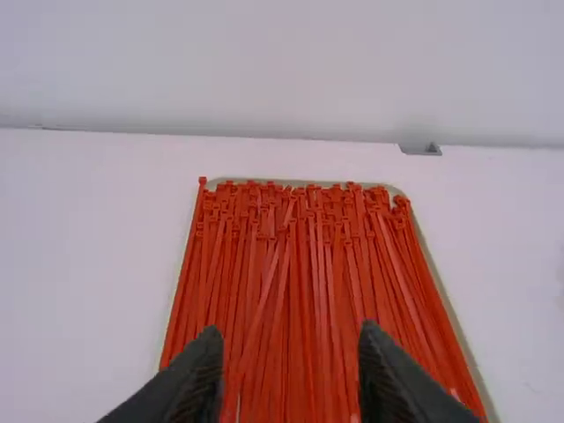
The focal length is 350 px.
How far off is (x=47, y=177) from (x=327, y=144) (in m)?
0.386

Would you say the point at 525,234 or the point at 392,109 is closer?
the point at 525,234

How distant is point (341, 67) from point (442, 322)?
0.365m

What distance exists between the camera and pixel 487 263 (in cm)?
38.5

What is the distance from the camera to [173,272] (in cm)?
34.1

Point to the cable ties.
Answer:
(304, 283)

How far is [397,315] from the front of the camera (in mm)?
319

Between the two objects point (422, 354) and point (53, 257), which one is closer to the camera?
point (422, 354)

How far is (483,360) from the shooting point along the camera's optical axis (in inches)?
11.89

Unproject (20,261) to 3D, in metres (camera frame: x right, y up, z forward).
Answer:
(-0.267, -0.046, 0.338)

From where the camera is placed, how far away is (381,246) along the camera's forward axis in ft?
1.230

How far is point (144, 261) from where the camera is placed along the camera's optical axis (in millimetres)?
349

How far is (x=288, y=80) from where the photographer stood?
1.651 feet

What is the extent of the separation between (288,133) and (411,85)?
0.657 ft

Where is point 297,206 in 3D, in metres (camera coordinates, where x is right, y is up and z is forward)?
(0.009, 0.010, 0.408)

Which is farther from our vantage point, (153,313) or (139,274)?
(139,274)

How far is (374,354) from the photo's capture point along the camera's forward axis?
0.080m

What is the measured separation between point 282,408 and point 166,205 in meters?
0.260
